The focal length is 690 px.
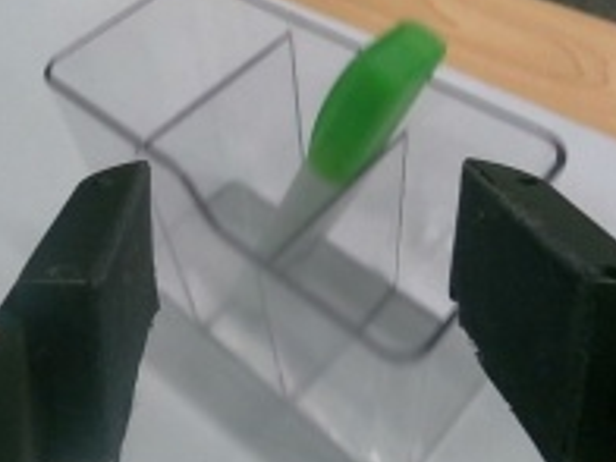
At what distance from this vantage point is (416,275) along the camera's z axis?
0.246m

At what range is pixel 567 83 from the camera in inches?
13.57

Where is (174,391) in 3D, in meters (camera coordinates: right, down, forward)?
(-0.046, 0.054, 0.233)

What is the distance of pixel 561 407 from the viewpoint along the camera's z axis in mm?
81

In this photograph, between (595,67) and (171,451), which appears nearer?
(171,451)

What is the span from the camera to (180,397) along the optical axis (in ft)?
0.759

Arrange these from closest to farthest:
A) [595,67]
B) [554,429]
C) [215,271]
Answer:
[554,429]
[215,271]
[595,67]

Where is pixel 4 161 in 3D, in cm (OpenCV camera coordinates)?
(-14.1, -3.2, 30.4)

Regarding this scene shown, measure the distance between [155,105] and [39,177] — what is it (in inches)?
4.23

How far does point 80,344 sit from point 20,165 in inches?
10.15

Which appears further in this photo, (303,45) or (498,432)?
(498,432)

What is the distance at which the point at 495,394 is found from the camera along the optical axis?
0.745 ft

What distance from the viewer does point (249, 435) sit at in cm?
22.3

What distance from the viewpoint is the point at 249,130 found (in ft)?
0.673

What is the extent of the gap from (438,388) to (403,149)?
0.219 ft

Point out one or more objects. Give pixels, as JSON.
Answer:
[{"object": "green-capped marker", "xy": [356, 130]}, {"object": "clear plastic holder", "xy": [293, 224]}]

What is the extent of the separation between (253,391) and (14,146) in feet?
0.561

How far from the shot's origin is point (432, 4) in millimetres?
395
